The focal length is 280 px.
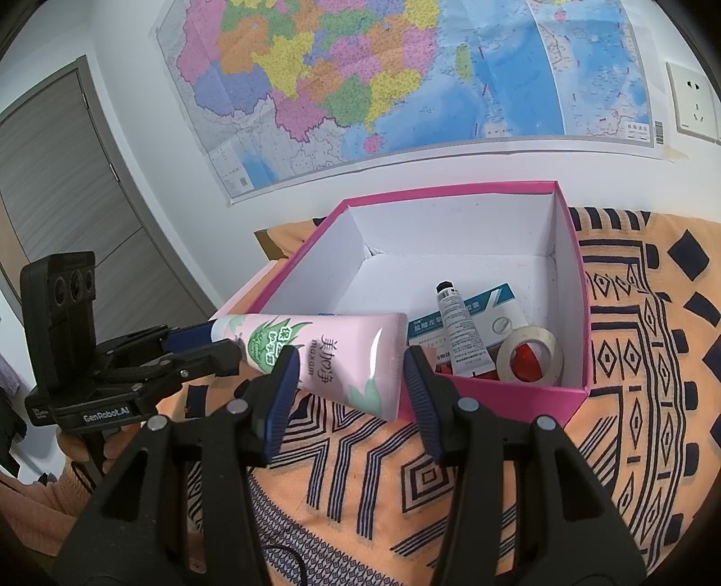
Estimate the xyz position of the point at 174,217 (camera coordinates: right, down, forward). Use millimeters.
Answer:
(-825, -309, 1090)

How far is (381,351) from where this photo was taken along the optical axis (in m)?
0.121

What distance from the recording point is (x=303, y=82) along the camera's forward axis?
352 millimetres

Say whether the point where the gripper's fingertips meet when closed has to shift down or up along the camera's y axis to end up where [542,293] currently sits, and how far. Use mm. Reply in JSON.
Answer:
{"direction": "up", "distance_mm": 26}

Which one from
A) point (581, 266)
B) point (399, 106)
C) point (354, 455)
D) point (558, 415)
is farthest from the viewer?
point (399, 106)

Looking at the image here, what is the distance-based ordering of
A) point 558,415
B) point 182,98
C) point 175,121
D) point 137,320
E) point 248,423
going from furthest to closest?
point 137,320, point 175,121, point 182,98, point 558,415, point 248,423

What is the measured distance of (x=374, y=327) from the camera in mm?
128

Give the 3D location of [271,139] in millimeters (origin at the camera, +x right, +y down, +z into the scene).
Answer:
(-155, -284, 478)

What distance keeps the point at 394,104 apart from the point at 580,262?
301mm

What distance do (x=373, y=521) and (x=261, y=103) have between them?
24.45 inches

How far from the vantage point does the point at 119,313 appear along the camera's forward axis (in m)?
0.991

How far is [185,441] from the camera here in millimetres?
61

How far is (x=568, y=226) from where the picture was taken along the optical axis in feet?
0.596

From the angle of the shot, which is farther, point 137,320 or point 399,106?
point 137,320

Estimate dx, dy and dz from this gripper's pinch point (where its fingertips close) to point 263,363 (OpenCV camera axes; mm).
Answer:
(-51, 10, 23)

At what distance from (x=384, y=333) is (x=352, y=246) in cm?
29.8

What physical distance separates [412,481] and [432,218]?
0.981ft

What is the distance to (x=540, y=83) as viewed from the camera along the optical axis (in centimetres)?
19.1

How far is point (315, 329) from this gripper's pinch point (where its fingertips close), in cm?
2.6

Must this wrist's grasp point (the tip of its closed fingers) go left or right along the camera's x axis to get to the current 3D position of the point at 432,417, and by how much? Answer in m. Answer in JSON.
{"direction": "right", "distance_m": 0.024}

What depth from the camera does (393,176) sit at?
40.0 cm

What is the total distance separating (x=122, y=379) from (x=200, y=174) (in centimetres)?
77.9

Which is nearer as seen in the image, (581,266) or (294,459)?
(581,266)

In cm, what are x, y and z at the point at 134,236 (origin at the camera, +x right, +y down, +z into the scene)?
(-105.0, -23.1, 104.1)

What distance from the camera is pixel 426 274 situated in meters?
0.361

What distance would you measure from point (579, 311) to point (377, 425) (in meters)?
0.193

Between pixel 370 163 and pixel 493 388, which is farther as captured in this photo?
pixel 370 163
